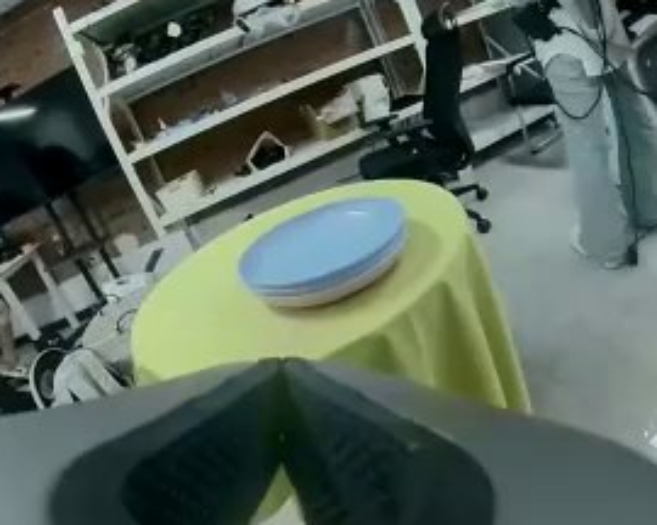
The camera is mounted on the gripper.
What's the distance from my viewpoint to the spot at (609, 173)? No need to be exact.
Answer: 1.1 metres
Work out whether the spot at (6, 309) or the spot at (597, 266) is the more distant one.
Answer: the spot at (6, 309)
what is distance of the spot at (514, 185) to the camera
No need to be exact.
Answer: 2.0 metres
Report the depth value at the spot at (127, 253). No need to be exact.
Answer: 2.6 metres
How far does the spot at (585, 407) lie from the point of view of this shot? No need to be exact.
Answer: 0.9 metres
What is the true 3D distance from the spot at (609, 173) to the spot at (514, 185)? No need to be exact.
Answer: 1.0 metres
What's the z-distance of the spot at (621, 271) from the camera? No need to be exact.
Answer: 1.2 metres
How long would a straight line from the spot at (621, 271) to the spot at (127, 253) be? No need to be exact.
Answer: 3.0 metres
